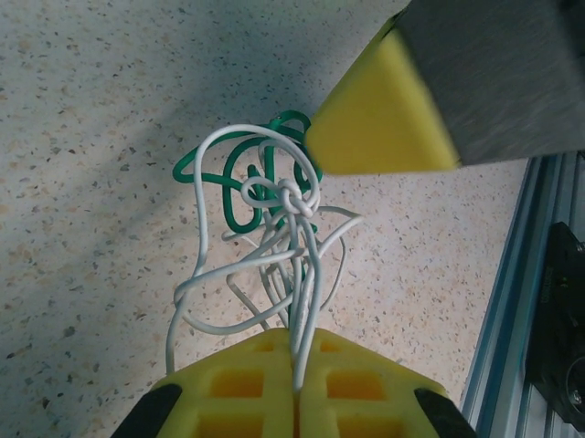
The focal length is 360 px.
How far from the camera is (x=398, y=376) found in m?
0.067

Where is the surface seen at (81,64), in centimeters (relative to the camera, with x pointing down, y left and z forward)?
(-7.2, 9.8, 16.3)

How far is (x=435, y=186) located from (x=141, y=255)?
0.229 m

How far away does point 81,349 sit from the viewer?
12.8cm

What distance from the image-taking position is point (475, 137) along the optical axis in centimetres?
8.0

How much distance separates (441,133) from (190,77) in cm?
15.5

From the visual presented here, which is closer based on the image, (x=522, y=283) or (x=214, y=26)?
(x=214, y=26)

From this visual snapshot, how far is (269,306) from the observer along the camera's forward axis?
172mm

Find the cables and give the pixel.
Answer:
(287, 193)

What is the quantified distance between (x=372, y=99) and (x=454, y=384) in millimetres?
209

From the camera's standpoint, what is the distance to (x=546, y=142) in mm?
80

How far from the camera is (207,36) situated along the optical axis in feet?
0.690

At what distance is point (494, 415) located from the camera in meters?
0.233

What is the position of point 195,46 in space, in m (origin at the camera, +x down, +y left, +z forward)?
(-0.098, 0.056, 0.202)

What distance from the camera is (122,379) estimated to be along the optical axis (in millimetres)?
131

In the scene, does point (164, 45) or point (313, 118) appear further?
point (164, 45)

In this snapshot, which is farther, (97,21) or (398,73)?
(97,21)

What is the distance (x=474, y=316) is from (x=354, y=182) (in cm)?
13.4
